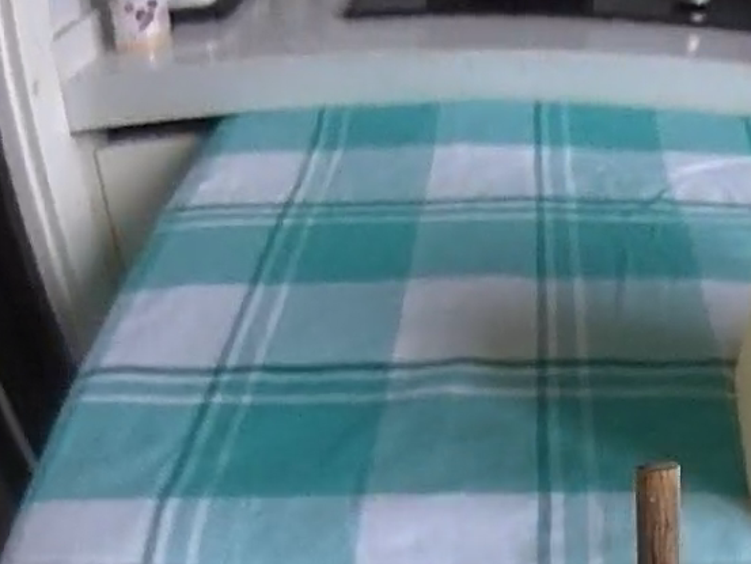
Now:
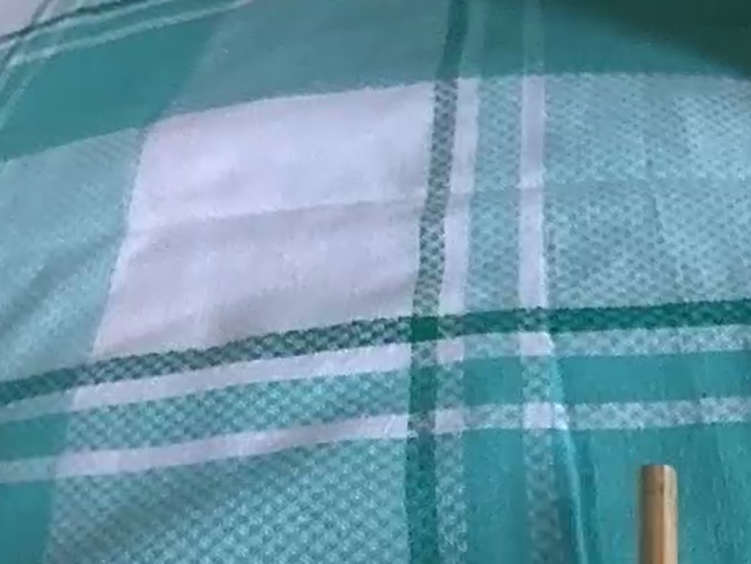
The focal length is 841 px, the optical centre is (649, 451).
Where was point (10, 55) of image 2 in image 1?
[210, 390]
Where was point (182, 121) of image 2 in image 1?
[383, 501]
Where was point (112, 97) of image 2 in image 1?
[316, 460]
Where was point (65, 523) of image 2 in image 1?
out of view
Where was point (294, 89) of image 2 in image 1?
[446, 482]
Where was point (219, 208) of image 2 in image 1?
[415, 562]
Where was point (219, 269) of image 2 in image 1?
out of view
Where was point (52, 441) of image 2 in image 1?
out of view
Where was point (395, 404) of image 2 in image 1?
out of view
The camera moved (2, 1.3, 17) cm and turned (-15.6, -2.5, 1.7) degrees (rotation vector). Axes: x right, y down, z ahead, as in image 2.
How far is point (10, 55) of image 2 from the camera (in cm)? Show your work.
Match in image 1: (210, 390)
Lens distortion: too large to triangulate
Estimated depth: about 21.5 cm
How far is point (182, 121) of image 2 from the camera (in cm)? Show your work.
Match in image 1: (383, 501)
Lens distortion: too large to triangulate
Estimated depth: about 19.3 cm
